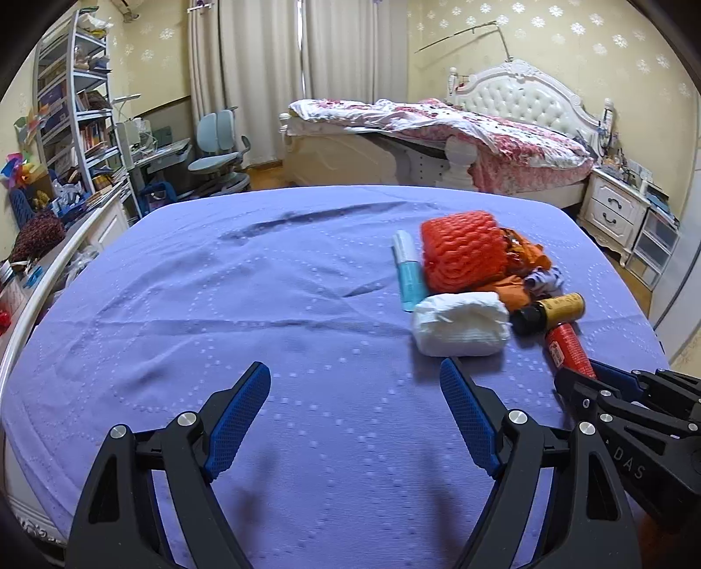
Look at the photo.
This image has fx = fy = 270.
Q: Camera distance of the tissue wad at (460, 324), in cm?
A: Around 15.0 centimeters.
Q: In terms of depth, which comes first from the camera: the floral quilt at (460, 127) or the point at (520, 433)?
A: The point at (520, 433) is closer to the camera.
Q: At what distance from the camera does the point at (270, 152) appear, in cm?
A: Estimated at 253.5 centimeters.
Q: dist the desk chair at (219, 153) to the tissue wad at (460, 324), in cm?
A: Approximately 261.2 centimeters.
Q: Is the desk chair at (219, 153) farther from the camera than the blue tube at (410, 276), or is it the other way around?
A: It would be the desk chair.
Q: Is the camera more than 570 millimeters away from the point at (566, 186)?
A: Yes
